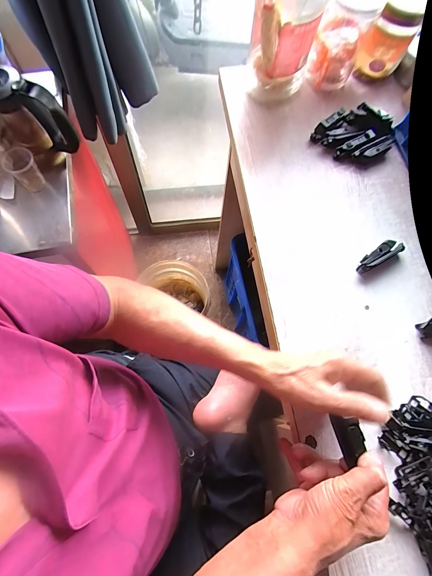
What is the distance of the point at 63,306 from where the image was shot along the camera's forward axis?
0.870 feet

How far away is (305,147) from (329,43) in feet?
0.508

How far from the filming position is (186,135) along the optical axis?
1163 mm

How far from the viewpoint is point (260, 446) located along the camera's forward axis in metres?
0.494

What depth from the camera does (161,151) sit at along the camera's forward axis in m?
1.217

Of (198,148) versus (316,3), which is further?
(198,148)

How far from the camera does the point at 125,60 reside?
1.717 feet

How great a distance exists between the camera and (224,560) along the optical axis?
234 mm

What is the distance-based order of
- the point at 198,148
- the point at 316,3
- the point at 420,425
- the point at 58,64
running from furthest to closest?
the point at 198,148 > the point at 58,64 > the point at 316,3 > the point at 420,425

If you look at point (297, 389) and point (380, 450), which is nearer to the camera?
point (297, 389)

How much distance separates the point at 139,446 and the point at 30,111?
555mm

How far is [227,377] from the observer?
0.522 m

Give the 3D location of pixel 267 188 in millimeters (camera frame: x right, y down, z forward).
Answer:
(80, -151, 454)

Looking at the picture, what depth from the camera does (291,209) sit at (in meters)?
0.446

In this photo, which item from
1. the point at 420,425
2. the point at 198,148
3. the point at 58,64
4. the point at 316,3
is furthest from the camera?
the point at 198,148

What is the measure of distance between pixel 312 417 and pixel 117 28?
23.81 inches

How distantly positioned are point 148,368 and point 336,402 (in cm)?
32.5

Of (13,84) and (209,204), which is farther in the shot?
(209,204)

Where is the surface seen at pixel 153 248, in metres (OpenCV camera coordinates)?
(-0.296, -0.172, 1.294)

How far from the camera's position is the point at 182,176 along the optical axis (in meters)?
1.366

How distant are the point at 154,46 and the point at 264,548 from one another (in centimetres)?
189.8

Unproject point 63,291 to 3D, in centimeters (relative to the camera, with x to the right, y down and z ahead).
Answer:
(-15.4, 0.7, 27.0)

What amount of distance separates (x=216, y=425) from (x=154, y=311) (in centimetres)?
26.6
